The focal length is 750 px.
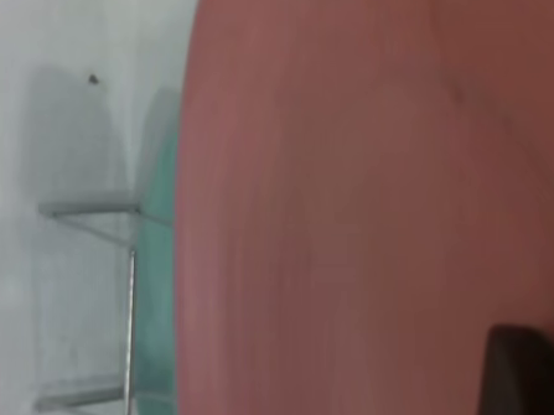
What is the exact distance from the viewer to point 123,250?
35.1 centimetres

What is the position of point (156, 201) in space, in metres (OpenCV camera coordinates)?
(-0.055, -0.003, 0.347)

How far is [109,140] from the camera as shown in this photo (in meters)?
0.35

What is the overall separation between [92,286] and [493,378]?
0.823ft

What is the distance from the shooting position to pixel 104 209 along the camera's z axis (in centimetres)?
34.7

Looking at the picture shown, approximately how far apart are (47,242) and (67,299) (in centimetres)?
2.7

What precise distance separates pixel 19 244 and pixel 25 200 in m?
0.02

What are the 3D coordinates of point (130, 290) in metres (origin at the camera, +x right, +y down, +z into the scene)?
(-0.067, 0.038, 0.346)

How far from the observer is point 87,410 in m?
0.34

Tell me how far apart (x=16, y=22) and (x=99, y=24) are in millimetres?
37

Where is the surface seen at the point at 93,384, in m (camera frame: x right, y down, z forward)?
(-0.083, 0.080, 0.342)

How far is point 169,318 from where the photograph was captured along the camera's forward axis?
33.8cm

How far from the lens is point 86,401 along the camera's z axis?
340 millimetres

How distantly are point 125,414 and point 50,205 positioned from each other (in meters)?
0.10

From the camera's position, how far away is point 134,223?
1.153 ft

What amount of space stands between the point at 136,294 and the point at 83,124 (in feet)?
0.27

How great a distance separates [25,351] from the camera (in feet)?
1.07

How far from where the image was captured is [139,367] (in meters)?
0.35
